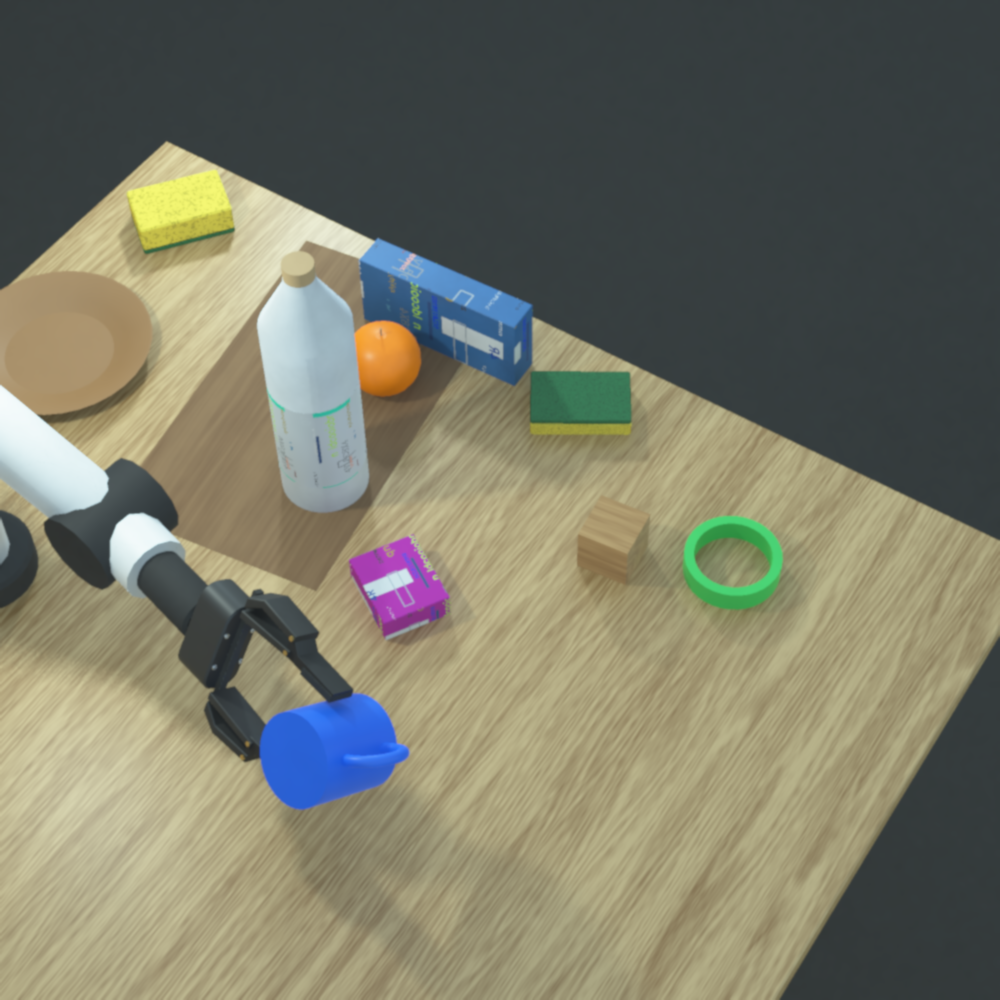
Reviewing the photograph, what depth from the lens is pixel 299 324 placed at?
1.786 meters

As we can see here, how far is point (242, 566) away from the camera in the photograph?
1.946 metres

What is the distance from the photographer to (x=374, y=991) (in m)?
1.679

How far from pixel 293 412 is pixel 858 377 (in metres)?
1.374

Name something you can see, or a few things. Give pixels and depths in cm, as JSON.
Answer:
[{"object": "cube", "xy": [613, 539], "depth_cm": 189.7}, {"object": "box", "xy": [399, 586], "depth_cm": 189.4}]

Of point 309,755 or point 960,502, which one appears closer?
point 309,755

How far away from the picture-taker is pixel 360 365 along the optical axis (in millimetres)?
2028

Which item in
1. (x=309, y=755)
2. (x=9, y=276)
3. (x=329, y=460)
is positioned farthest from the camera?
(x=9, y=276)

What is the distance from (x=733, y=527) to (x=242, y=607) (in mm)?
531

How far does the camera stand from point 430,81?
11.268ft

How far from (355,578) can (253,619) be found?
280mm

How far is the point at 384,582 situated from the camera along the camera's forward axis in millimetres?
1897

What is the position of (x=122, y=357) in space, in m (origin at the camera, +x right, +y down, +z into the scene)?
(-0.400, -0.151, 2.101)

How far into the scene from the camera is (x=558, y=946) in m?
1.702

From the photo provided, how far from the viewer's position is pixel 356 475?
1.965m

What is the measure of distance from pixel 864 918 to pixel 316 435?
3.428 ft

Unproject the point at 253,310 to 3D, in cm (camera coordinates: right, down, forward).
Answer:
(-26.7, -20.5, 215.2)

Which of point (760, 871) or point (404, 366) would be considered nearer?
point (760, 871)
